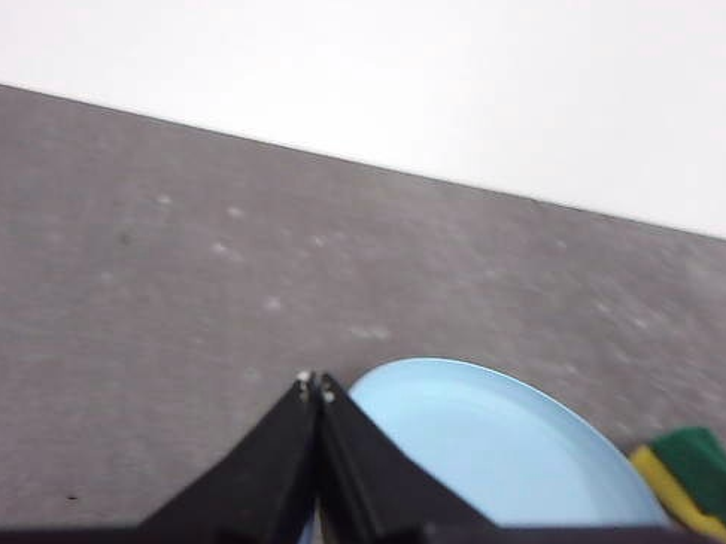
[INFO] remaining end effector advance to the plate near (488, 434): 26.6 cm
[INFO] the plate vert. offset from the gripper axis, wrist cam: Down 19.4 cm
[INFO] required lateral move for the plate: Right
